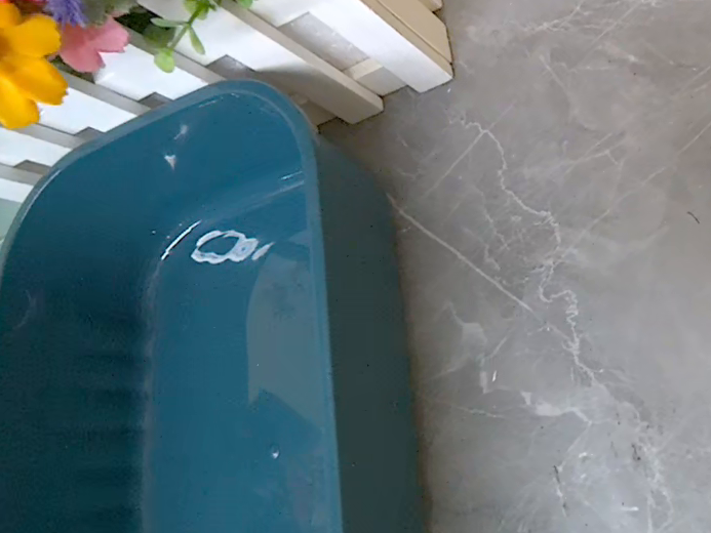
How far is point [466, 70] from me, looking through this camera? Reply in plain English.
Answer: Point [466, 70] has a depth from the camera of 11.9 inches.
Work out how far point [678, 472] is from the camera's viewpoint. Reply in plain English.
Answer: Point [678, 472] is at a depth of 8.7 inches.
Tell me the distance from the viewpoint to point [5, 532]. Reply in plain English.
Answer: The image puts point [5, 532] at a depth of 12.8 inches.
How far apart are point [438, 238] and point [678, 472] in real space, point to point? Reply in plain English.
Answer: The real-world distance between point [438, 238] and point [678, 472] is approximately 5.1 inches.
